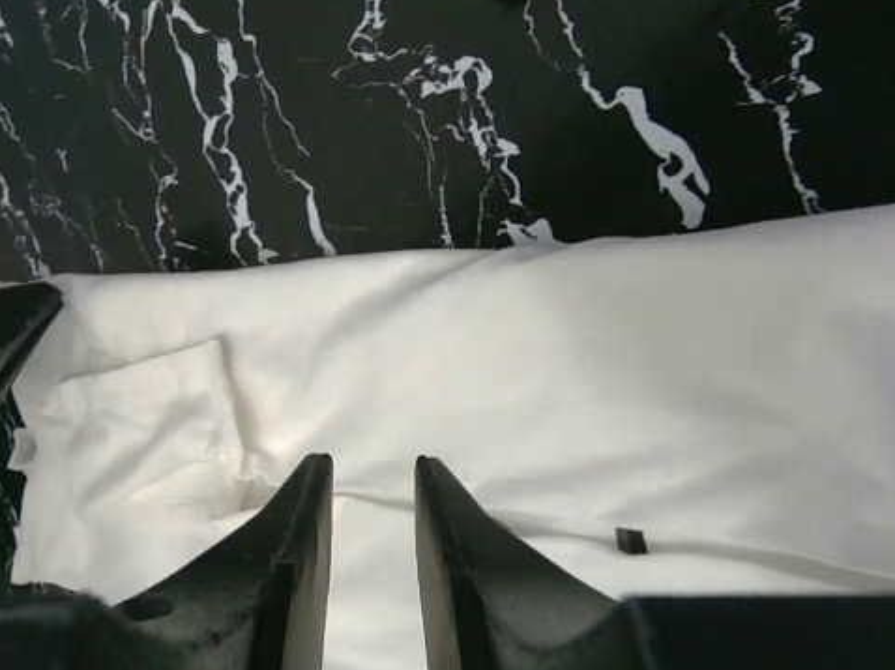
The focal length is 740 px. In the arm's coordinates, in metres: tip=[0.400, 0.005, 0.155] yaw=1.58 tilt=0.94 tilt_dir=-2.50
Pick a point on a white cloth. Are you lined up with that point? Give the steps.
White cloth: pixel (749, 393)
Where the gripper would land, going straight down: (623, 383)
Offset right in the picture ≈ 0.040 m
Offset up in the picture ≈ 0.001 m
Picture right, in the arm's axes = (cos(yaw), sin(yaw)) = (cos(1.58), sin(1.58)) = (-0.009, 1.000)
Picture up, in the arm's axes = (-sin(yaw), cos(yaw)) = (-1.000, -0.009)
Move = offset right * picture right + offset up * picture up = 0.040 * (-0.009, 1.000) + 0.001 * (-1.000, -0.009) = (-0.001, 0.040) m
New position = tip + move = (0.400, 0.005) + (-0.001, 0.040) = (0.399, 0.045) m
Distance to move = sqrt((-0.001)^2 + 0.040^2) = 0.040 m
Lined up (within 0.02 m)? 0.040 >= 0.02, so no
